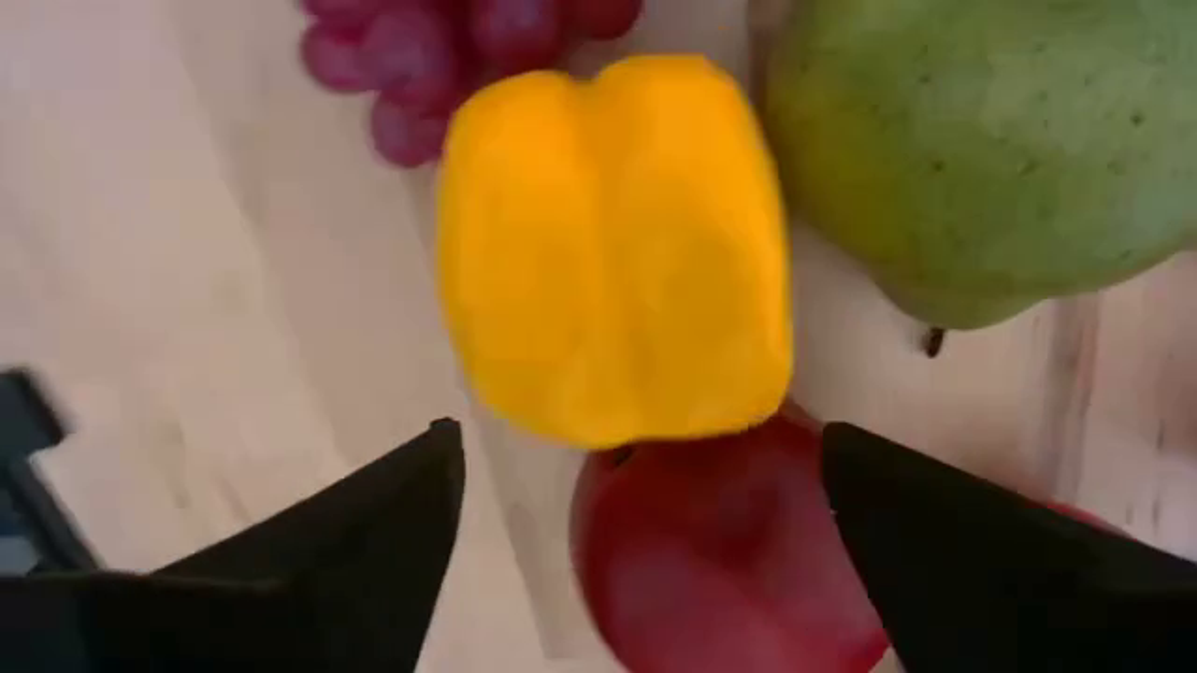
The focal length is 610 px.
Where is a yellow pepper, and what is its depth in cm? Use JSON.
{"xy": [612, 255], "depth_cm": 8.1}
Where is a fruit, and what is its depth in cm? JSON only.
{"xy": [982, 131], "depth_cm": 8.2}
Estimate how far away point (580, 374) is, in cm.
8.5
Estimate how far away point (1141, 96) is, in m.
0.077
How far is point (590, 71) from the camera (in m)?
0.144
